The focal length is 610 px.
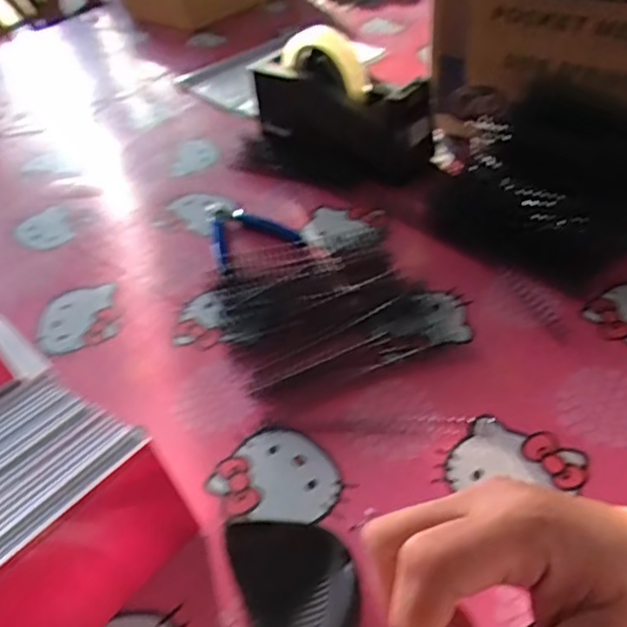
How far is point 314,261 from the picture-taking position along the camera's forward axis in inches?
21.04

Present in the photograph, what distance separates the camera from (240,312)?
502 mm

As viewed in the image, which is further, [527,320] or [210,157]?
[210,157]

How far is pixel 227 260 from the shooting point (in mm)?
553

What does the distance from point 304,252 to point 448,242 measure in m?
0.132

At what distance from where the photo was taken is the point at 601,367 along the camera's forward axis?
442 mm

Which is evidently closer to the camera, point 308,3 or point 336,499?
point 336,499

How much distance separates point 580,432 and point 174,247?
0.393m

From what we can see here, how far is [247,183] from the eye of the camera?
672mm

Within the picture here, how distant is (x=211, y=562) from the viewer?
14.25 inches

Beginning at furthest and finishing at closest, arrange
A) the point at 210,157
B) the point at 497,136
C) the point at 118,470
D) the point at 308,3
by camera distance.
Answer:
the point at 308,3, the point at 210,157, the point at 497,136, the point at 118,470

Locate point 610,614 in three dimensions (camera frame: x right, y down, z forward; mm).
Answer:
(87, 88, 178)

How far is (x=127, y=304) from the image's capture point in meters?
0.539

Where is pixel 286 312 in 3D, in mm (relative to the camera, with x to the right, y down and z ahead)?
(-22, -1, 489)

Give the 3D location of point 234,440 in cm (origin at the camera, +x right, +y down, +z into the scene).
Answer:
(-5.5, 8.9, 42.4)

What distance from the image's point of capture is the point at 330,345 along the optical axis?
1.532 feet

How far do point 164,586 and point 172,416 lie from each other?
5.04 inches

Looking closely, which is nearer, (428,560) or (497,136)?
(428,560)

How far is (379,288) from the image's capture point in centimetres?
48.7

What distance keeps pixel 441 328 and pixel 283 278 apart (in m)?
0.139

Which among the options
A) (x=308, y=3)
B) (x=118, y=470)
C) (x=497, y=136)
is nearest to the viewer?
(x=118, y=470)

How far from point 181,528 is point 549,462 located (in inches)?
9.19

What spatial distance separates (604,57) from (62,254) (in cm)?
54.6
